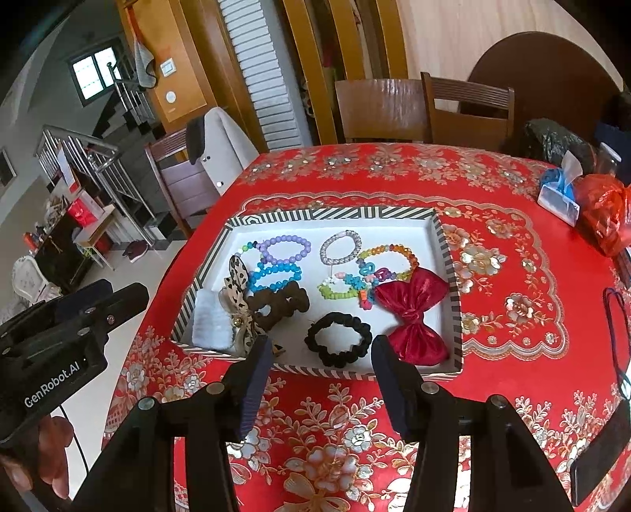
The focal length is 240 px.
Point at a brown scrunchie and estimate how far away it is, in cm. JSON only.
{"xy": [278, 303], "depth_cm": 28.6}
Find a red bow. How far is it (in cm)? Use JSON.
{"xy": [413, 315], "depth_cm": 23.3}
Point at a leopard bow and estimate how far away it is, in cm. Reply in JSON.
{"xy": [239, 299], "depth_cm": 28.4}
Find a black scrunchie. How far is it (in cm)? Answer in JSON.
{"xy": [338, 339], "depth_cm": 25.6}
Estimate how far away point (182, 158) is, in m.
0.82
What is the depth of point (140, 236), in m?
1.92
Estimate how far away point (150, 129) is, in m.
2.27
